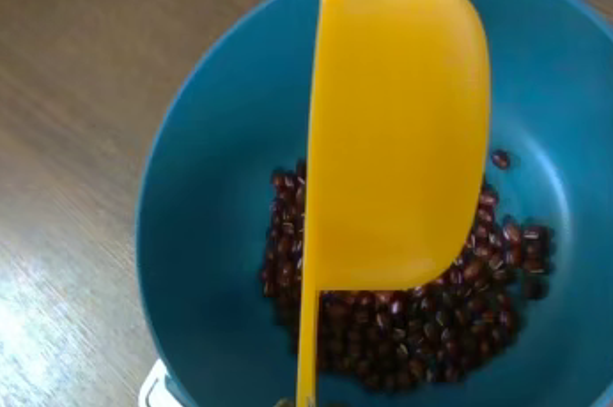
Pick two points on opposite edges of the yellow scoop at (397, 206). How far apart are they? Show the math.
Real size ≈ 3.1 cm
Opposite edges: (307, 199), (473, 212)
Size in the image = sqrt((473 - 307)^2 + (212 - 199)^2) = 167 px
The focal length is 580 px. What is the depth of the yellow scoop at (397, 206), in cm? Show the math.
Depth = focal length * real size / size in the image = 580 * 3.1 / 167 = 10.8 cm
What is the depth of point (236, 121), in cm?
22.9
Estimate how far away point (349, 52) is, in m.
0.10
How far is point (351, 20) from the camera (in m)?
0.10
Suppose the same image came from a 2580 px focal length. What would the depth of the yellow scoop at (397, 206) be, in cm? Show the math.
Depth = focal length * real size / size in the image = 2580 * 3.1 / 167 = 47.9 cm
